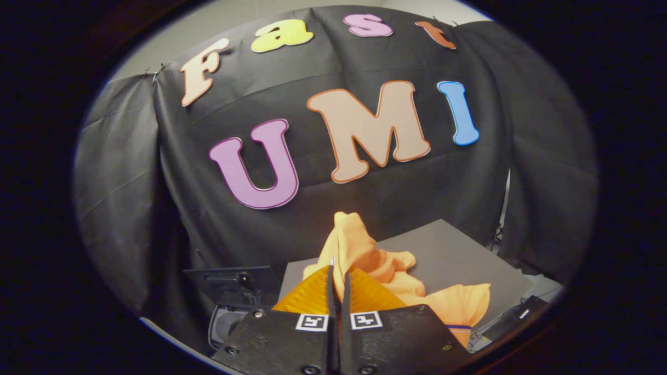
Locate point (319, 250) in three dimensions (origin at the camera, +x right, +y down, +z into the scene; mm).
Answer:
(-50, 255, 602)

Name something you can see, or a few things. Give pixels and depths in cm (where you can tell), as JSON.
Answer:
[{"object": "dark raised lid-like panel", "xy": [232, 284], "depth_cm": 35.1}, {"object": "flat dark grey board", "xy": [451, 251]}, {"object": "soft orange cloth garment", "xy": [369, 256]}]

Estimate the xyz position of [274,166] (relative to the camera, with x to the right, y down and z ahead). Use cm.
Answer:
(-17.4, -7.0, 50.7)

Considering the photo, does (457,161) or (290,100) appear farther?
(457,161)

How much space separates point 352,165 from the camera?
1.621ft

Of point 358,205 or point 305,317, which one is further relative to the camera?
point 358,205

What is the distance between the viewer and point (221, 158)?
0.499 metres

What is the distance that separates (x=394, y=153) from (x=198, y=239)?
0.754 meters

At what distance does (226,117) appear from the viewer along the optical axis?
1.476ft

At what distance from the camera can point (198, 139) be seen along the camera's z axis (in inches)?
18.71

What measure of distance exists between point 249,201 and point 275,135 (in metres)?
0.265

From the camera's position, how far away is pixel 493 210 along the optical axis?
2.035 feet

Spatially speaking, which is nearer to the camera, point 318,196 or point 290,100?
point 290,100

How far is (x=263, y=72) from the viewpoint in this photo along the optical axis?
1.336 feet

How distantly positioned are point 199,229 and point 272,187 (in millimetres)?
352

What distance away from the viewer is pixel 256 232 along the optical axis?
0.588 metres

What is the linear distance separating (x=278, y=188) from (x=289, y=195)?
41 millimetres

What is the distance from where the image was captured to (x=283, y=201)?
0.550m
